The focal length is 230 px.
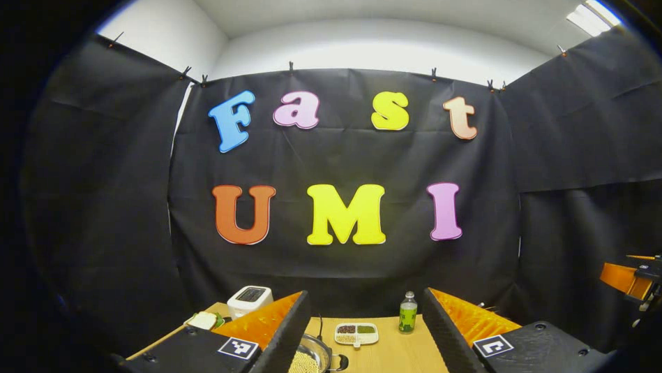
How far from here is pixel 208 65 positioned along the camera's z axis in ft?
3.66

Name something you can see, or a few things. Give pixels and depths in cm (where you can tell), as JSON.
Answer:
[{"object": "white appliance", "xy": [250, 299], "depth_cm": 65.6}, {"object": "small dark handle", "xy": [342, 363], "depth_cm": 43.7}, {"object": "green bottle", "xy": [408, 312], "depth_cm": 59.1}, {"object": "steel pot", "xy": [307, 364]}]

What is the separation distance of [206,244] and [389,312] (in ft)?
3.02

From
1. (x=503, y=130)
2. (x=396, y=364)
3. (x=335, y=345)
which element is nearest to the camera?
(x=396, y=364)

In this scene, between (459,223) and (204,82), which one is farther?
(204,82)

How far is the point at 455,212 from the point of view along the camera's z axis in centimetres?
86.7

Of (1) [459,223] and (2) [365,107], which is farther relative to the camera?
(2) [365,107]

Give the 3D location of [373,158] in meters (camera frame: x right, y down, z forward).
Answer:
(0.186, -0.143, 0.968)

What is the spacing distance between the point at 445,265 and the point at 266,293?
761 mm

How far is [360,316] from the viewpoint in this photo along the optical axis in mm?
842

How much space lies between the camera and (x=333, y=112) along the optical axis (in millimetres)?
1005

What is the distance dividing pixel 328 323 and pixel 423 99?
126.3cm

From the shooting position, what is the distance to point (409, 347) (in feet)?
1.65

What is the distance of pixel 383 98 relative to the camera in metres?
1.01

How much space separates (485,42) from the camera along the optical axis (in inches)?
36.42

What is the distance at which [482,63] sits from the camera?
1046 millimetres

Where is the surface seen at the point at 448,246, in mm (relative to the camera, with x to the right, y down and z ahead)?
(510, 298, 846)

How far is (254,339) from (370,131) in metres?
1.00
